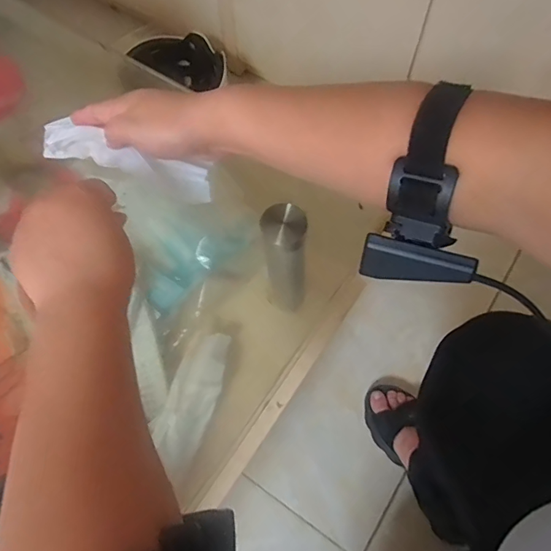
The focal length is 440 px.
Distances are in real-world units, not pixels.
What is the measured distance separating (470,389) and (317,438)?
1.266 feet

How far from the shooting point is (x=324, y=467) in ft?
2.467

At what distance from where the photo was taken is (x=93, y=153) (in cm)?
36.4

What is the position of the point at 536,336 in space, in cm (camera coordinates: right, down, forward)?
(24.7, 5.8, 41.4)

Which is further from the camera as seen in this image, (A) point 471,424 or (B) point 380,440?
(B) point 380,440

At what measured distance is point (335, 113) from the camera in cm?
26.5

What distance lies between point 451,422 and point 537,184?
0.312 metres

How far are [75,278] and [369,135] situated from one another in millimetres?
190

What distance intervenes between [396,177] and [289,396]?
1.007 feet

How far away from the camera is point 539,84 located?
923 millimetres

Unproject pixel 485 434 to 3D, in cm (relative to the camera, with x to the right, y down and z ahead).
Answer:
(21.1, 16.0, 44.0)

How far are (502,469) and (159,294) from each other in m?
0.394

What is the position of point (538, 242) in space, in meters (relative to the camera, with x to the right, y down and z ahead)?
(0.143, -0.018, 0.237)

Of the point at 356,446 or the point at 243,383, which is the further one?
the point at 356,446

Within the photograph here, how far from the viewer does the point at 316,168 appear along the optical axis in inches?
11.42

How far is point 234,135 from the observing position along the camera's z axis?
30.4 cm

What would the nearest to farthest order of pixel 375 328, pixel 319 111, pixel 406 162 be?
pixel 406 162
pixel 319 111
pixel 375 328

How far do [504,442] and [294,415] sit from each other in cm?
40.3

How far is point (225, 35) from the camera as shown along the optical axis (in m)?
1.018

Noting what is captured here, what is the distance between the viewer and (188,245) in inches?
19.76

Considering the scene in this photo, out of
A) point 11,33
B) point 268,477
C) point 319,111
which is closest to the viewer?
point 319,111

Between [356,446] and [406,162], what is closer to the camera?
[406,162]

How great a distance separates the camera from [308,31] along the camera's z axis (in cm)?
85.4
